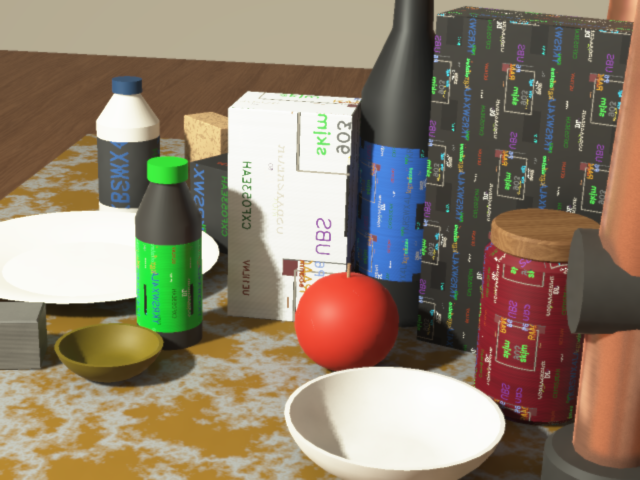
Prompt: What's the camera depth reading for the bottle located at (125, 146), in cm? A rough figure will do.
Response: It's about 115 cm away.

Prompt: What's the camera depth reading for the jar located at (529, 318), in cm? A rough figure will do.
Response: It's about 76 cm away.

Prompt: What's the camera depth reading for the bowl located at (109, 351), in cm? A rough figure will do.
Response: It's about 87 cm away.

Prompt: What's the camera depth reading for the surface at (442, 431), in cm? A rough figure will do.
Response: It's about 76 cm away.

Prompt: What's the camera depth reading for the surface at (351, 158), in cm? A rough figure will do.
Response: It's about 90 cm away.

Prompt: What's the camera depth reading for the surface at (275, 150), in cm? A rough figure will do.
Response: It's about 90 cm away.

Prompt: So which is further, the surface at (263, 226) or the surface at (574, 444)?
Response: The surface at (263, 226) lies farther out.

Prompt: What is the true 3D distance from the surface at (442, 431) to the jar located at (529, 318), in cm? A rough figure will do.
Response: Around 9 cm, point to point.

